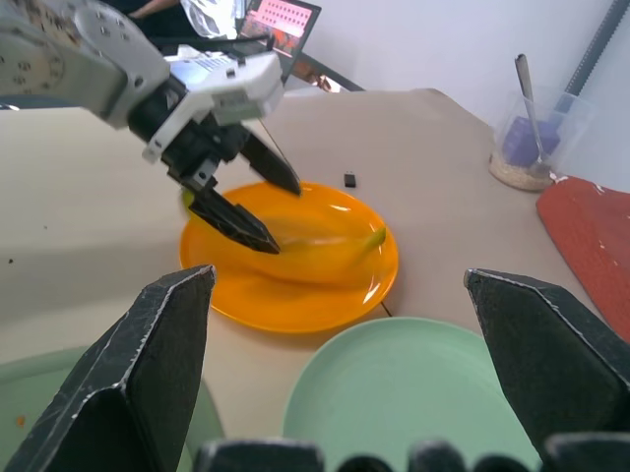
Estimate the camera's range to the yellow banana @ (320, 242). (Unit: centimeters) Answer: ~37.8 cm.
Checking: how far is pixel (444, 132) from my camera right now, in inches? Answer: ~25.8 in.
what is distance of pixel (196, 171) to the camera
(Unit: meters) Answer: ~0.274 m.
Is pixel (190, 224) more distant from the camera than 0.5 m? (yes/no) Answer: No.
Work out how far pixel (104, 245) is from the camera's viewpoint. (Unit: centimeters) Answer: ~34.8 cm.
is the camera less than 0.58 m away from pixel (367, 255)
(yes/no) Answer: Yes.
